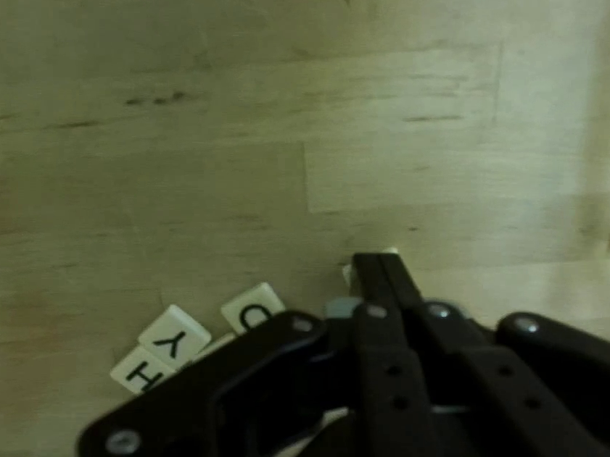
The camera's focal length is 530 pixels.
Is point (308, 246) less than 300 mm out from the lens? Format: JSON Answer: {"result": true}
Check whether the distance from the camera to the round-lettered block seen at (253, 308) is below 430 mm. Format: JSON Answer: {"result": true}
distance from camera to point (64, 173)? [millimetres] Format: JSON Answer: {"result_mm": 158}
From this vantage point, how far off is point (606, 98)? [millimetres] Format: JSON Answer: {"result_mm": 156}
Give me the depth of point (476, 226). [millimetres] Format: JSON Answer: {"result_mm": 171}
